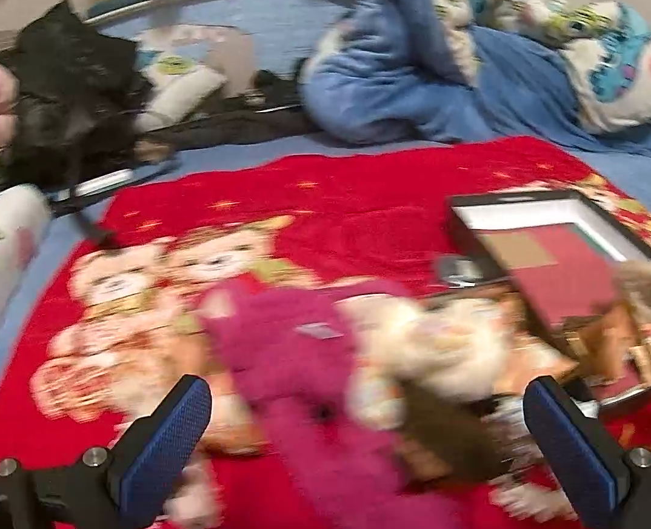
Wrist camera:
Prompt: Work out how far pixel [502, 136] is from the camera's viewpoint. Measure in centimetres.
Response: Estimated at 74.7 centimetres.

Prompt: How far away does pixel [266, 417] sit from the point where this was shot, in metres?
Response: I'd estimate 0.203 metres.

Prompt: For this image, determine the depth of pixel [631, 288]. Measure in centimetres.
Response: 23.7 centimetres.

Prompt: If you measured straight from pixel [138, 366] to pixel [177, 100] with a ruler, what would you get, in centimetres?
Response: About 92.9 centimetres.

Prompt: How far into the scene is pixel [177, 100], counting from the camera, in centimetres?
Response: It's 95.8 centimetres away.

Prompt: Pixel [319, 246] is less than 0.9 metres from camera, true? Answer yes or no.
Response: Yes.

